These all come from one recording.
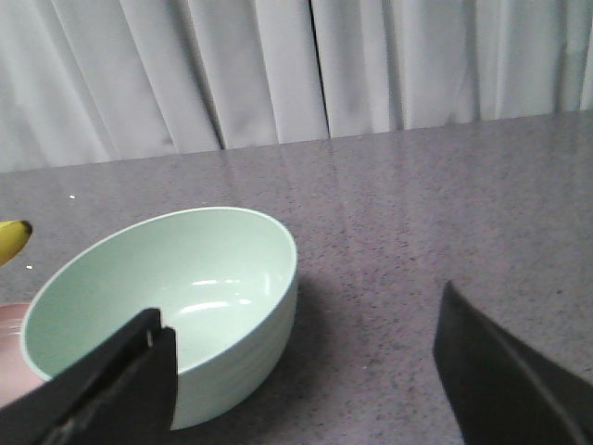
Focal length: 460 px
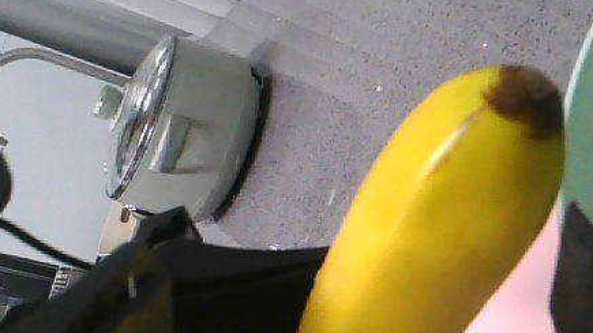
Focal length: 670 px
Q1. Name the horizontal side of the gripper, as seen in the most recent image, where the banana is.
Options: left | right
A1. right

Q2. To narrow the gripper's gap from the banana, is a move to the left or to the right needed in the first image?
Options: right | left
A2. left

